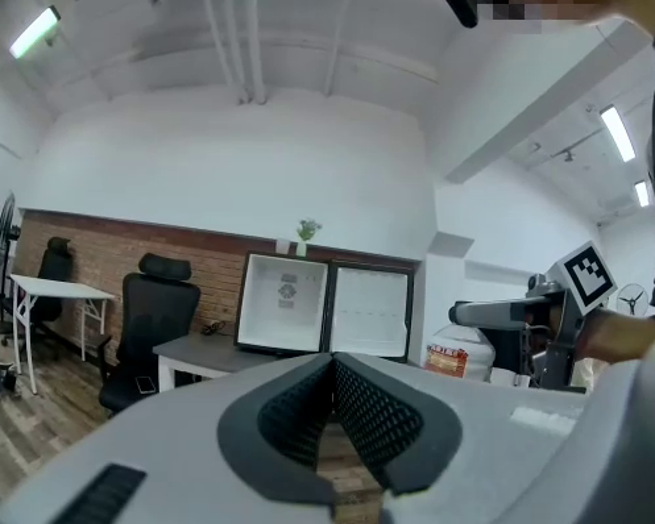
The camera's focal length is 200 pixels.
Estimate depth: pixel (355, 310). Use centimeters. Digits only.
91.4
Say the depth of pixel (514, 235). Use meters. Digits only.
1.761
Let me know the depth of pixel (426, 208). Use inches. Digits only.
62.2
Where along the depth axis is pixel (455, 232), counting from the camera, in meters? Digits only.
1.440
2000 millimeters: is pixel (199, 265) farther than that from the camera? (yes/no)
no
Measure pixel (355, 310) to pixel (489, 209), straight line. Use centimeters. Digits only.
196.3
